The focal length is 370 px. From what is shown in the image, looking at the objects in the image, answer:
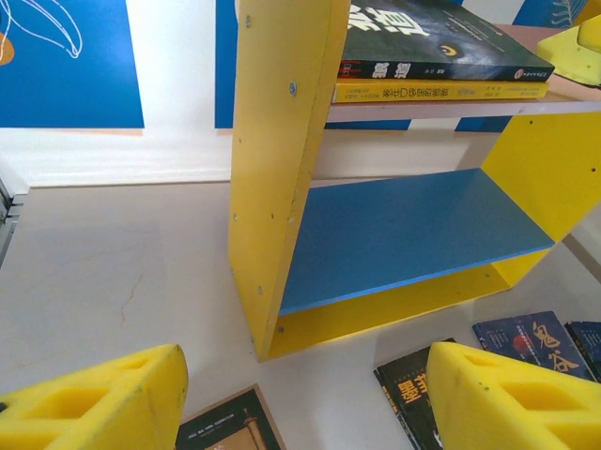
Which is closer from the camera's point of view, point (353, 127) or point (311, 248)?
point (311, 248)

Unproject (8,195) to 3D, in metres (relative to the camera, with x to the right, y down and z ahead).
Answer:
(-0.536, -0.053, 0.670)

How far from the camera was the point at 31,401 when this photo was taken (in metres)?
0.07

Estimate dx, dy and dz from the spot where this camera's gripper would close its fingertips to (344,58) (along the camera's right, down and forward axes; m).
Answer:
(0.026, -0.142, 0.143)

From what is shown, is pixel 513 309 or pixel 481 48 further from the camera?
pixel 513 309

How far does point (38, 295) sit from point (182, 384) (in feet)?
1.90

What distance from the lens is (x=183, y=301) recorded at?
57.5 cm

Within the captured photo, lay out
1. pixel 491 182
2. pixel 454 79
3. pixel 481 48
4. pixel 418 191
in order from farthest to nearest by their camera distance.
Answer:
pixel 491 182 > pixel 418 191 > pixel 481 48 > pixel 454 79

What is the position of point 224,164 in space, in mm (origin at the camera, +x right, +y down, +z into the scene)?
(-156, -123, 755)

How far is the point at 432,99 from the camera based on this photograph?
275 millimetres

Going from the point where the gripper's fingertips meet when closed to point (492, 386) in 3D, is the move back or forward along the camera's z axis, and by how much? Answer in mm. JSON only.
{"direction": "back", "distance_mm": 27}

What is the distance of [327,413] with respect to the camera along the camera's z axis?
1.635ft

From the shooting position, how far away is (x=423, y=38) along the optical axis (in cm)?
29.0

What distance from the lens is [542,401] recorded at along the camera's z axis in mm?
71

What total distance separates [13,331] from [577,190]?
2.783 ft

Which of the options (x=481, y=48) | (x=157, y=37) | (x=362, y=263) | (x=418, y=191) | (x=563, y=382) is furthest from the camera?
(x=418, y=191)

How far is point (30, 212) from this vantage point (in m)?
0.64

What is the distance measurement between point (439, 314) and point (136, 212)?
1.888ft

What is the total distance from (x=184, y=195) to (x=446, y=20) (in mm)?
554

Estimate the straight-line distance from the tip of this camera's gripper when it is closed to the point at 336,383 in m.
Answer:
0.48

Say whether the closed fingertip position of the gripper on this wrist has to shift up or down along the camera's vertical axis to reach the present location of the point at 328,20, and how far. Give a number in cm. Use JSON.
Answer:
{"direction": "up", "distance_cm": 15.2}

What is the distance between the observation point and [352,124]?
76.0 centimetres

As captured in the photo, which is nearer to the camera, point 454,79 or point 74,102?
point 454,79

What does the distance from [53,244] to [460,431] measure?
692 millimetres

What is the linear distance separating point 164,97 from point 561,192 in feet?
2.20

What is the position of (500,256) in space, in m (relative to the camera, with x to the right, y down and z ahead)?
(0.307, 0.049, 0.563)

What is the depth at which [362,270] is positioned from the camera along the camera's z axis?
49.9cm
